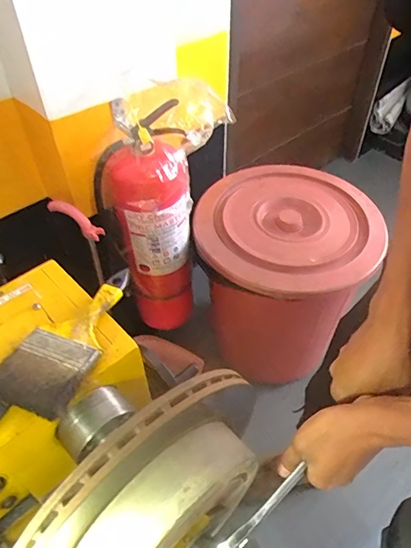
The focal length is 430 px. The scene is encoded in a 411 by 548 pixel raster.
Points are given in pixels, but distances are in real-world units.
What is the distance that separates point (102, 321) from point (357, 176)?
2.032 meters

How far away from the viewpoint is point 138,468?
1.387 ft

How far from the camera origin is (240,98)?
1.436 m

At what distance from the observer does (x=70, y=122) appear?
0.829 meters

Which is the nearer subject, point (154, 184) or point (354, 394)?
point (354, 394)

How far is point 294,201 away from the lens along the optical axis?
3.725ft

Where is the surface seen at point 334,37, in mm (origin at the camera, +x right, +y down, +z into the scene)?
(520, -952, 1673)

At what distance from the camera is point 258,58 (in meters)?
1.407

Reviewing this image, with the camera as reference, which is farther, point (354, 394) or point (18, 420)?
point (18, 420)

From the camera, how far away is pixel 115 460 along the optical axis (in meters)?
0.377

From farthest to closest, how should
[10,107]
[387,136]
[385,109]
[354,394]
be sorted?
[387,136], [385,109], [10,107], [354,394]

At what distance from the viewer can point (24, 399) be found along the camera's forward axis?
0.485m

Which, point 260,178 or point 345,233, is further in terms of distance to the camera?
point 260,178

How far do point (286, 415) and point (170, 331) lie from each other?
426mm

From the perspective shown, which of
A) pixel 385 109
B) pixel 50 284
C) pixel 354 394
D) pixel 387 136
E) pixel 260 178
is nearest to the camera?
pixel 354 394

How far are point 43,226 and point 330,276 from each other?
2.269 ft

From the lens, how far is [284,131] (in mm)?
1759

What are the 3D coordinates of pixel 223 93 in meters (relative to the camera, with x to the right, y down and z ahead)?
(0.057, -0.557, 1.304)

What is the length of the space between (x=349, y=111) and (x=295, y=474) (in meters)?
1.944

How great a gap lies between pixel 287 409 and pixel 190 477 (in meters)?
0.914

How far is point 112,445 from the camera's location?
384 millimetres

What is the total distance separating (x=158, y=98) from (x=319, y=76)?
116.5 cm

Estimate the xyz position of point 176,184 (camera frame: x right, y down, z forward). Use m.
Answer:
(-0.059, -0.187, 0.888)
